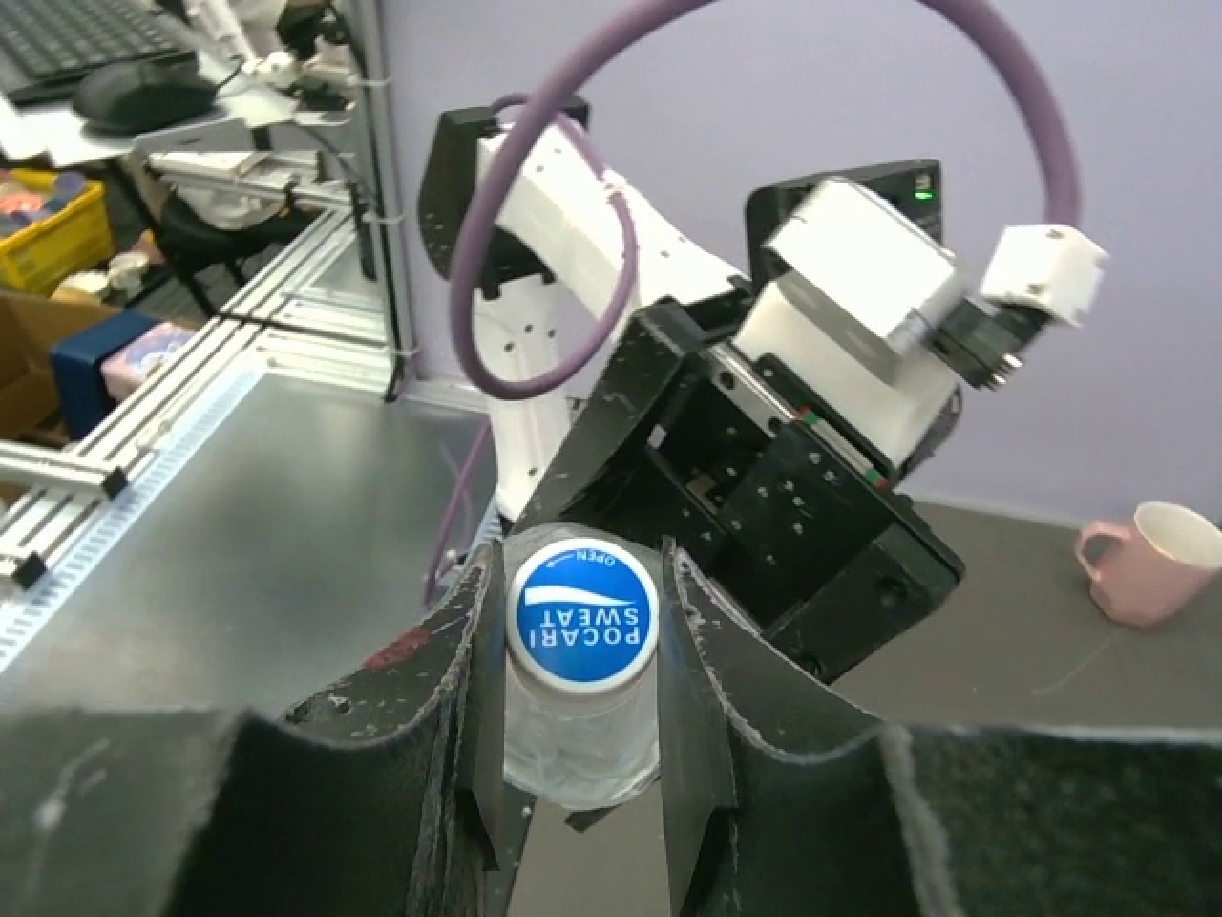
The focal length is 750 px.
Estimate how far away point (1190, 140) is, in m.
0.628
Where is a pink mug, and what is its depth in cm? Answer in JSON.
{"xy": [1165, 554], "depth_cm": 68.1}
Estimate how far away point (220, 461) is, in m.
0.828
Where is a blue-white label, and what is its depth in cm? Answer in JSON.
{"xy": [587, 610], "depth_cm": 13.0}
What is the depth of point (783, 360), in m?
0.215
